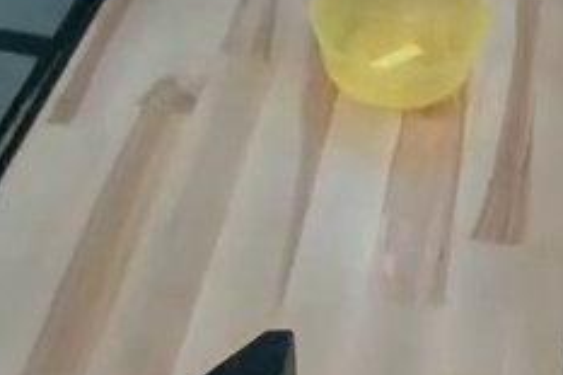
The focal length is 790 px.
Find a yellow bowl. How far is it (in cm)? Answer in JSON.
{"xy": [397, 8], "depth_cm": 54.9}
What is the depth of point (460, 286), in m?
0.443
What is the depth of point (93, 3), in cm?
57.4
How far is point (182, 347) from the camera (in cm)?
41.4
